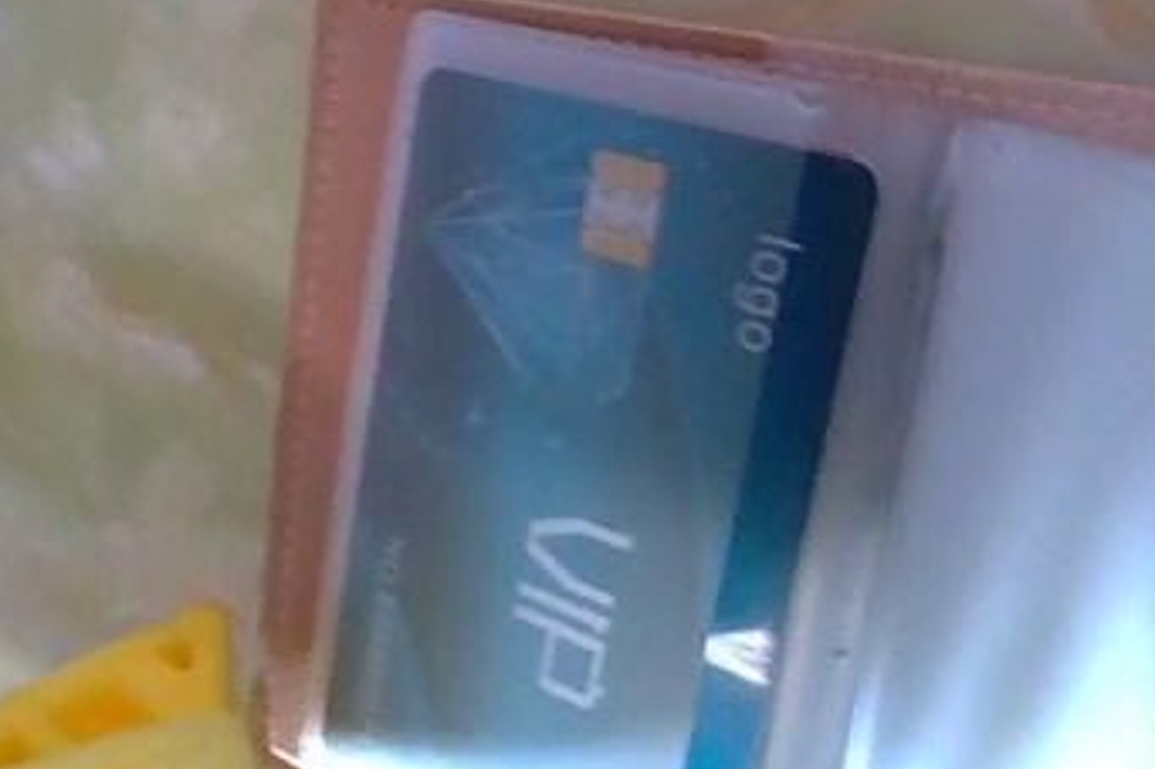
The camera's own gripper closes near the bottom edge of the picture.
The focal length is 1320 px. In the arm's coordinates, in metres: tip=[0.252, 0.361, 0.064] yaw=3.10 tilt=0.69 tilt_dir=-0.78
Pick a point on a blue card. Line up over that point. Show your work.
Blue card: pixel (584, 486)
Spot straight below the gripper: (831, 623)
Gap right in the picture ≈ -0.028 m
Gap up in the picture ≈ 0.012 m
Picture right, in the arm's axes = (cos(yaw), sin(yaw)) = (cos(3.10), sin(3.10)) = (-0.999, 0.042)
Picture up, in the arm's axes = (-sin(yaw), cos(yaw)) = (-0.042, -0.999)
Move = gap right * picture right + gap up * picture up = -0.028 * (-0.999, 0.042) + 0.012 * (-0.042, -0.999) = (0.027, -0.013) m
New position = tip + move = (0.252, 0.361) + (0.027, -0.013) = (0.279, 0.348) m
Length of the move = sqrt(0.027^2 + (-0.013)^2) = 0.030 m
Lined up already (within 0.02 m)? 0.030 >= 0.02, so no
